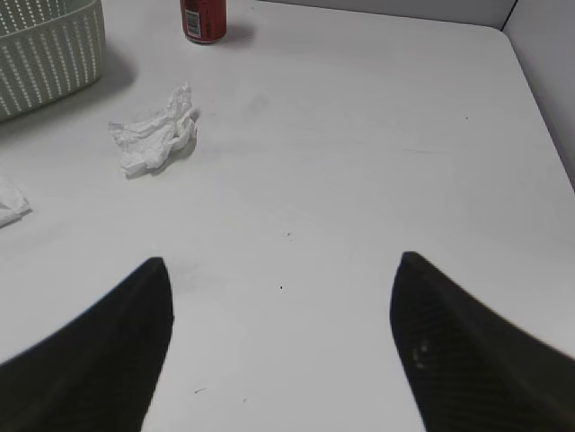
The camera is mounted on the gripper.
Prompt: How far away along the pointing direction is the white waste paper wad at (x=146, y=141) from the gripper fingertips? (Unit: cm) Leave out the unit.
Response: 33.3

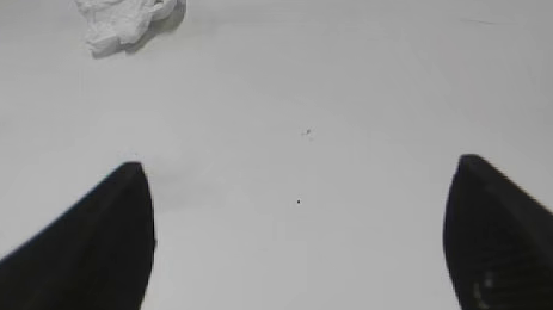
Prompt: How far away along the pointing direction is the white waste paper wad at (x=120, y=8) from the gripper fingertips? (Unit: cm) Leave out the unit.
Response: 33.8

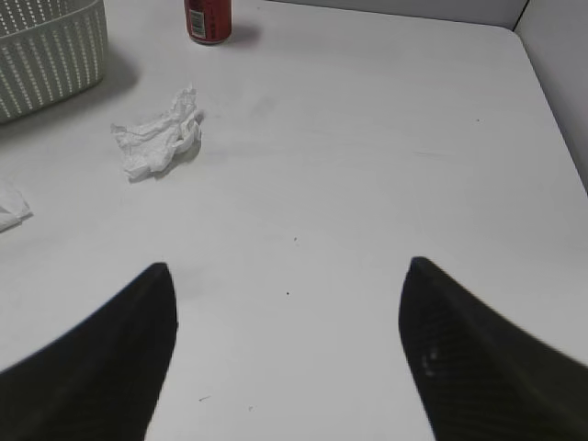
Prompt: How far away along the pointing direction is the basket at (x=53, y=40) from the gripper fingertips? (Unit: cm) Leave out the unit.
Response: 36.0

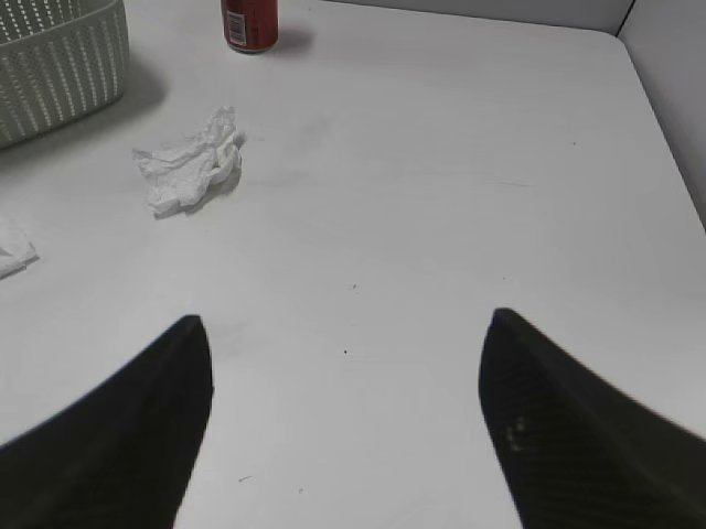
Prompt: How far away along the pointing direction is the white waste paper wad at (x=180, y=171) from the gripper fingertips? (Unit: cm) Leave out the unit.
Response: 33.1

